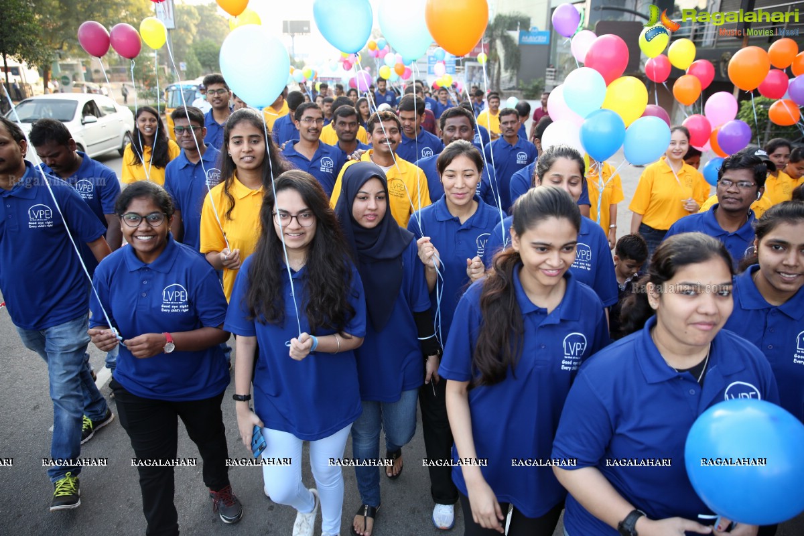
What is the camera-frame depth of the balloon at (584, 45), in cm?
508.6
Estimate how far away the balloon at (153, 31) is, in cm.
482.0
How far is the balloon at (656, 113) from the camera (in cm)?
505.5
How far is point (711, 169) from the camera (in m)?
4.70
